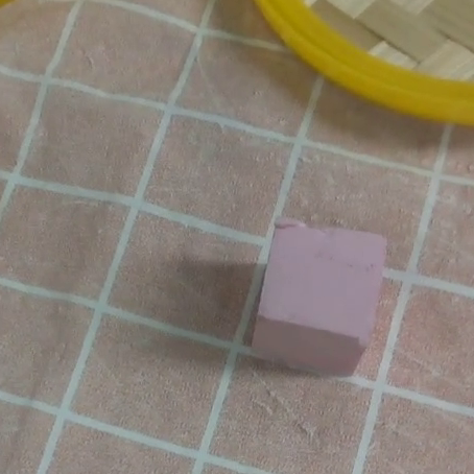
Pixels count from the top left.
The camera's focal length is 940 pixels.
Can the hand, opened 0.02 m, get around the cube? Answer yes or no.
Answer: no
Along the viewing direction, how far away is the cube (m)?
Answer: 0.286 m
